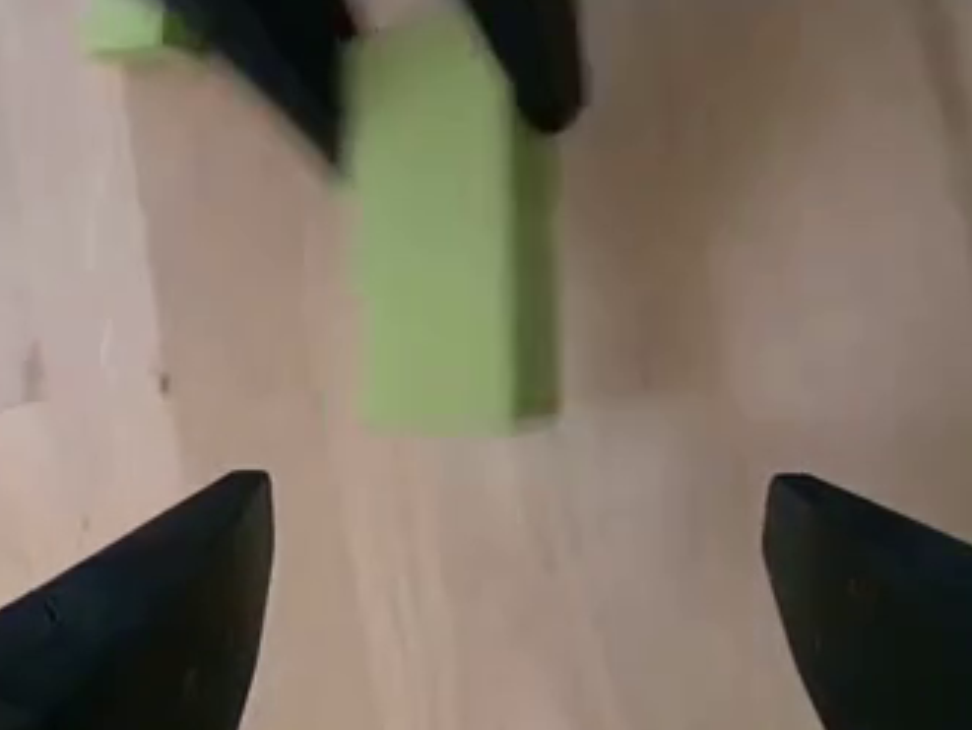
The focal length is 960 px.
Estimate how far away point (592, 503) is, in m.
0.198
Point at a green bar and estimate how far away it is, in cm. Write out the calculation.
Location: (447, 229)
Edges: (445, 15), (454, 435)
Apparent size = √((454 - 445)² + (435 - 15)²) = 420 px
Real size ≈ 6.6 cm
Distance = focal length · real size / apparent size = 960 · 6.6 / 420 = 15.1 cm
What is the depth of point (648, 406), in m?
0.193
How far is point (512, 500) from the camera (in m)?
0.207
